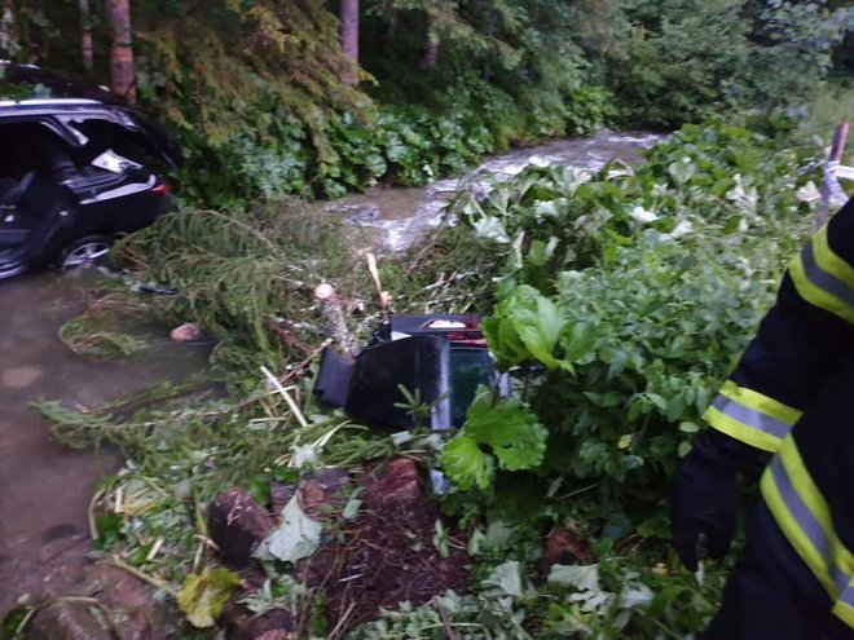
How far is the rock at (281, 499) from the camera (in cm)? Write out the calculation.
Edges: (276, 481), (276, 515)
Actual size ≈ 14.7 cm
Apparent size = 515 - 481 = 34 px
Focal length ≈ 750 px
Depth = focal length * actual size / apparent size = 750 * 14.7 / 34 = 324.3 cm
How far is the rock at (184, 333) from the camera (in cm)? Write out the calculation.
Edges: (169, 333), (203, 332)
Actual size ≈ 22.0 cm
Apparent size = sqrt((203 - 169)^2 + (333 - 332)^2) = 34 px
Depth = focal length * actual size / apparent size = 750 * 22.0 / 34 = 485.3 cm
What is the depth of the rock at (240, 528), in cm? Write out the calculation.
Edges: (211, 501), (257, 546)
Actual size ≈ 26.4 cm
Apparent size = sqrt((257 - 211)^2 + (546 - 501)^2) = 64 px
Depth = focal length * actual size / apparent size = 750 * 26.4 / 64 = 309.4 cm
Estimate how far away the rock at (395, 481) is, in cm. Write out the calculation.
Edges: (364, 493), (420, 493)
Actual size ≈ 22.5 cm
Apparent size = 420 - 364 = 56 px
Depth = focal length * actual size / apparent size = 750 * 22.5 / 56 = 301.3 cm
